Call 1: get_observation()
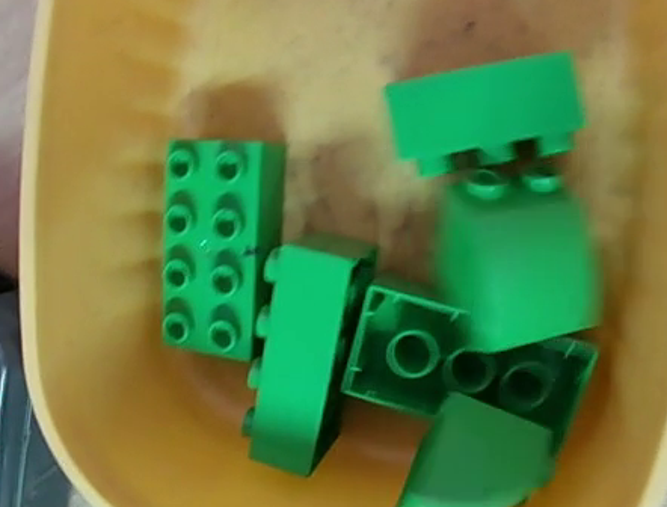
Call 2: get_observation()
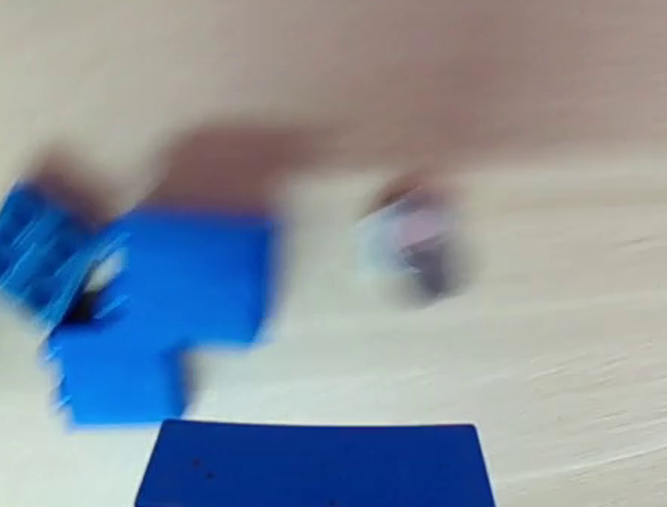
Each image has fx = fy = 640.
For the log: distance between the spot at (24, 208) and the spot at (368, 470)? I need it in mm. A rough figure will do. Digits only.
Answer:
131
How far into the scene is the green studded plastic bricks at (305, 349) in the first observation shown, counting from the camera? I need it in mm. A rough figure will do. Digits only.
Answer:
165
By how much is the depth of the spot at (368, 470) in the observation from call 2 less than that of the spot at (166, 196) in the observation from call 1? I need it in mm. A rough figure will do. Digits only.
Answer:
107
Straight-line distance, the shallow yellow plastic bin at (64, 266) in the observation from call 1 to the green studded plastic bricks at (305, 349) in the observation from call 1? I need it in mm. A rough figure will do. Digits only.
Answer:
69
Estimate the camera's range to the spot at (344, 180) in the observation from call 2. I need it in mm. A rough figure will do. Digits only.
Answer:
178
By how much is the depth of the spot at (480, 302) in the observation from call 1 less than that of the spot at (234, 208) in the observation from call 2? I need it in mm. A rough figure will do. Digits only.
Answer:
26
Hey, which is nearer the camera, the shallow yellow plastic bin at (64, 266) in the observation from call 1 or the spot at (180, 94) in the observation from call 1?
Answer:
shallow yellow plastic bin at (64, 266) in the observation from call 1
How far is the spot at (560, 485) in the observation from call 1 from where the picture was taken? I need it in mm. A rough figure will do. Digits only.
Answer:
153
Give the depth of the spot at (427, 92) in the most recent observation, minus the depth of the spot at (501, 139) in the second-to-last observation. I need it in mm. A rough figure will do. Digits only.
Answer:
27
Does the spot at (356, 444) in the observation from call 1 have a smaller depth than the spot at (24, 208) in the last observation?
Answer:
no
